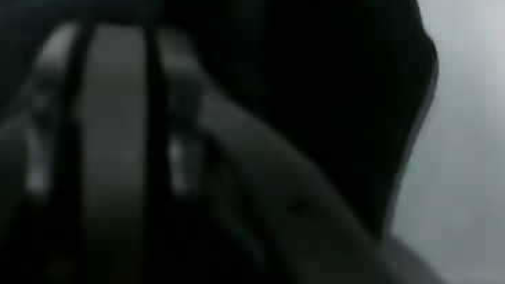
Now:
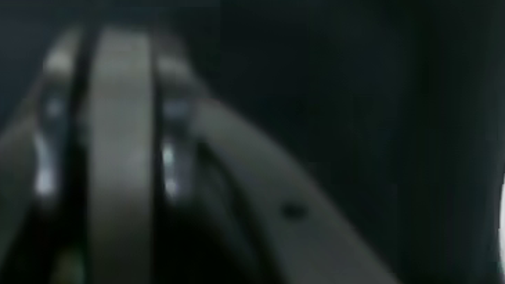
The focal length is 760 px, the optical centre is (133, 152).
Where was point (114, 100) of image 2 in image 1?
moved
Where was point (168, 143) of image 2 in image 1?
on the gripper
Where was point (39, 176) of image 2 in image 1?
on the gripper
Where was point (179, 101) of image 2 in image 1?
on the gripper
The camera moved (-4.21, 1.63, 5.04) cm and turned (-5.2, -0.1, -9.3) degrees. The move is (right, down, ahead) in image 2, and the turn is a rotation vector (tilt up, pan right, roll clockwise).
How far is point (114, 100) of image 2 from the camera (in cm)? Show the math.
Match in image 1: it moved, so can't triangulate
Depth by eye ≈ 9.9 cm
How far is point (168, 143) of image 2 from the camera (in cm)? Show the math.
Match in image 1: it moves with the camera, so can't triangulate
Depth by eye ≈ 9.8 cm
